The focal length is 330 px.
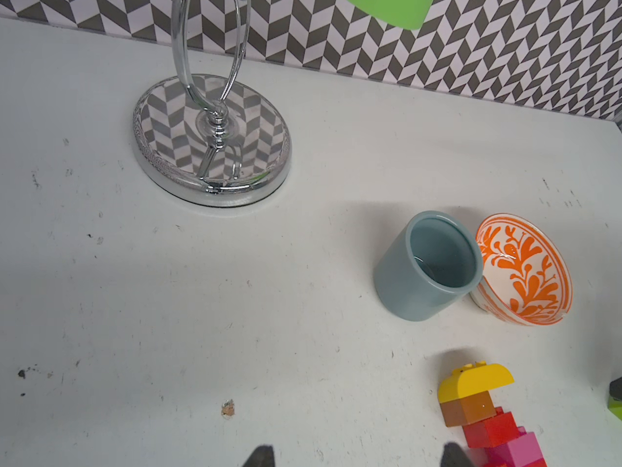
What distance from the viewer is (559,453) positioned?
27.7cm

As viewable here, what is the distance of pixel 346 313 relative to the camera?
0.300 metres

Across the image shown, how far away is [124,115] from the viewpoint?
1.152 feet

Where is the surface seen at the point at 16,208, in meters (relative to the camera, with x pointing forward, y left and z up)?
(0.281, 0.226, 0.016)

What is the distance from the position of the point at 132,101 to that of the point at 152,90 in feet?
0.107

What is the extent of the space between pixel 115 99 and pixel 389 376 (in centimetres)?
36.3

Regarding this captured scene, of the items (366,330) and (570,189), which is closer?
(366,330)

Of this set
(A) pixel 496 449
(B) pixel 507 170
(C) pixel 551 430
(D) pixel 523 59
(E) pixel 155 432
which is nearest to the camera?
(E) pixel 155 432

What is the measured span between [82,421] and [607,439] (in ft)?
1.531

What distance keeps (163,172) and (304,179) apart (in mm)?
137

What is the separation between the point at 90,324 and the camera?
0.820 ft

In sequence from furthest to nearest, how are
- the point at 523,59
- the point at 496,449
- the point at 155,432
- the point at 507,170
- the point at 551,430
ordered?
1. the point at 523,59
2. the point at 507,170
3. the point at 551,430
4. the point at 496,449
5. the point at 155,432

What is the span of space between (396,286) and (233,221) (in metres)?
0.161

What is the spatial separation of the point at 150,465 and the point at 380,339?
0.196m

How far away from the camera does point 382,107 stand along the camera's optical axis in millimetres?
467

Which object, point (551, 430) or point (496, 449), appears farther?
point (551, 430)

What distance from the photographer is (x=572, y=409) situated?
0.303m

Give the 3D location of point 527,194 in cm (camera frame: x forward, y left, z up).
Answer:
(45.6, -31.4, 5.2)

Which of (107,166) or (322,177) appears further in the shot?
(322,177)

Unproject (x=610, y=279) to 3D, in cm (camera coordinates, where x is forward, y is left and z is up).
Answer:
(41.5, -41.6, -5.7)

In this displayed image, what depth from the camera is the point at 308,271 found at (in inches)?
12.30

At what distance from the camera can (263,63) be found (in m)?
0.444

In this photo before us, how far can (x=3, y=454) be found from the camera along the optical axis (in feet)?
0.670
